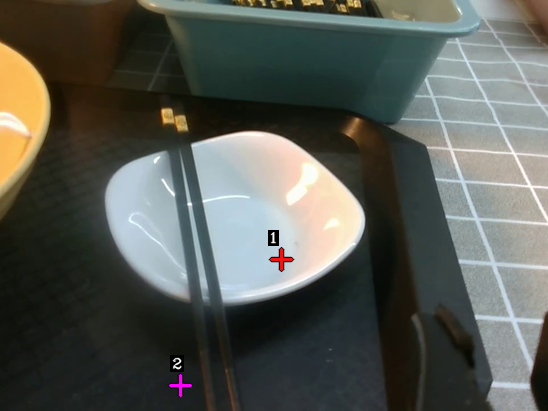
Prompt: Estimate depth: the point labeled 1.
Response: Looks like 29.5 cm.

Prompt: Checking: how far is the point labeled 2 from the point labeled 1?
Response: I get 9.0 cm.

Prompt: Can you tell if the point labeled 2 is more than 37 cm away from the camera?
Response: nope

